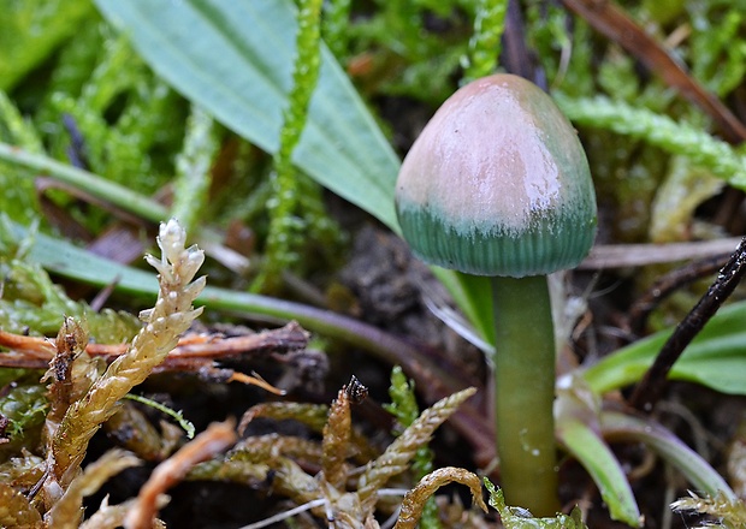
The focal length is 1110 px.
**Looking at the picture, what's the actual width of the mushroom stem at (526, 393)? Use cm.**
I'd estimate 0.5cm.

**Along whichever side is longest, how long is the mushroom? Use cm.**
It's 3.2cm long.

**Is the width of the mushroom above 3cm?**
No

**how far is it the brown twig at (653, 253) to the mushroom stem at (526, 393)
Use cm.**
It's about 3.0cm.

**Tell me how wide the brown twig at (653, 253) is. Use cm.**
About 0.2cm.

